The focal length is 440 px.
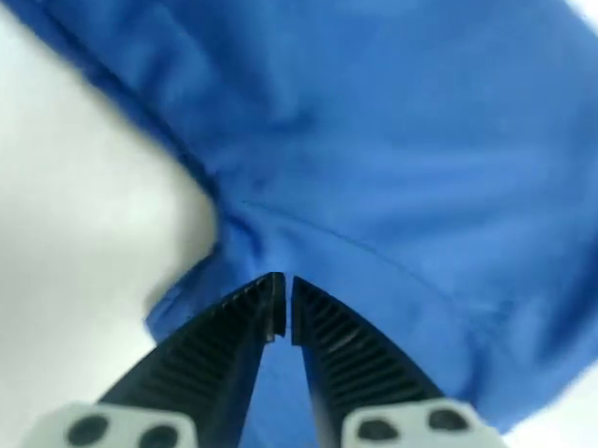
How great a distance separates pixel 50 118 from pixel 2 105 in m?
0.015

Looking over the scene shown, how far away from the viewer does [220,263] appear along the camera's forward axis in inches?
5.96

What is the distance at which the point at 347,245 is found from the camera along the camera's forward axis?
15.9cm

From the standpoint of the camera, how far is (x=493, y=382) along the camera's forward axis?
0.169 metres

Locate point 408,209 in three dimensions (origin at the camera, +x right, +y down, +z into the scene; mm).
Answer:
(40, -5, 158)

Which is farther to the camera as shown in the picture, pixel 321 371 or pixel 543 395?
pixel 543 395

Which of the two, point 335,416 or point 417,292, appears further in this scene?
point 417,292

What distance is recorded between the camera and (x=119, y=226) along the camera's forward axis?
15.1 cm

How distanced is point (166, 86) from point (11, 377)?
113 mm

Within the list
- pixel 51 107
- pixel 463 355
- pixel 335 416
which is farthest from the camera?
pixel 463 355

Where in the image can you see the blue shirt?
(395, 167)

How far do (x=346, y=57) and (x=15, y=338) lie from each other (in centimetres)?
14.9

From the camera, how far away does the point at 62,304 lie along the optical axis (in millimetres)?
152

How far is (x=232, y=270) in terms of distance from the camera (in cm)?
15.1

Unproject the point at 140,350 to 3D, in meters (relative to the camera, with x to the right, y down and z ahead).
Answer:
(-0.056, 0.045, 0.157)

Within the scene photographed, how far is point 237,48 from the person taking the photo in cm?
14.5

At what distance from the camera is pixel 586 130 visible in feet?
0.535

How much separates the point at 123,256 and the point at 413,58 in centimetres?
12.3
